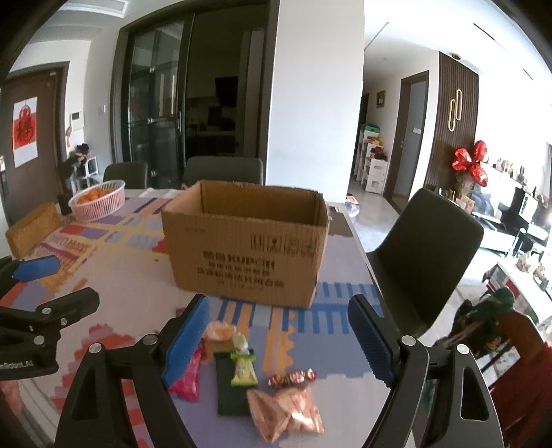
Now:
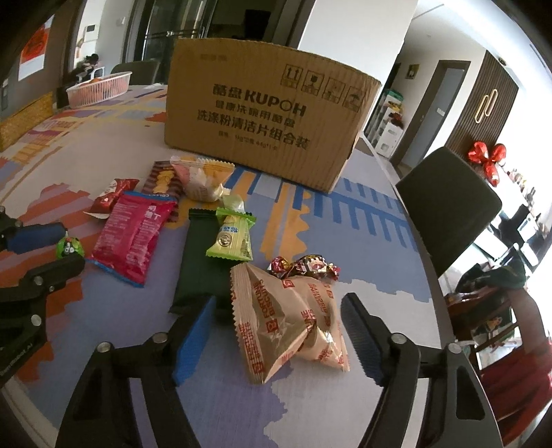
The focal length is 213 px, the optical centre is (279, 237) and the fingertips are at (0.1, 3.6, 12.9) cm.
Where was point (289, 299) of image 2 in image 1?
[277, 407]
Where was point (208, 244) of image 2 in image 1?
[230, 377]
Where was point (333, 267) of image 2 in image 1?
[310, 373]
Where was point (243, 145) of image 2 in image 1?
[237, 288]
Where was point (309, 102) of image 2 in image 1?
[276, 258]
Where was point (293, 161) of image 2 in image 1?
[276, 295]
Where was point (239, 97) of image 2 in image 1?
[224, 259]
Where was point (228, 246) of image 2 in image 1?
[242, 378]
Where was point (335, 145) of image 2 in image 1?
[303, 281]
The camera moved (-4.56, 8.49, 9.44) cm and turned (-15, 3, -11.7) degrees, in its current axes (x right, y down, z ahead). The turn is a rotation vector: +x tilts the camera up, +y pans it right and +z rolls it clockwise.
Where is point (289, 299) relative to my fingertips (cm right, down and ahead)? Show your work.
In image 1: (277, 407)
Lens distortion: too large to triangulate
Depth ≈ 10.2 cm
Right of the camera = (x - centre x) × depth / focal length = (289 - 279) × 10.2 / 213 = 0.5 cm
Down from the camera = (y - centre y) × depth / focal length = (299 - 237) × 10.2 / 213 = 3.0 cm
From the fingertips = (right, down, depth) - fingertips = (0.5, 3.0, 10.2) - (0.1, 3.6, 12.9) = (0.4, -0.6, -2.7) cm
Would the fingertips close on that exact spot? maybe
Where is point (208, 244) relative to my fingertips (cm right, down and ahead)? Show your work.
In image 1: (230, 377)
Lens distortion: too large to triangulate
Depth ≈ 14.6 cm
Right of the camera = (x - centre x) × depth / focal length = (208 - 279) × 14.6 / 213 = -4.9 cm
Down from the camera = (y - centre y) × depth / focal length = (244 - 237) × 14.6 / 213 = 0.5 cm
From the fingertips = (right, down, depth) - fingertips = (-4.9, 0.5, 14.6) - (0.1, 3.6, 12.9) = (-5.0, -3.1, 1.7) cm
Would the fingertips close on that exact spot? no
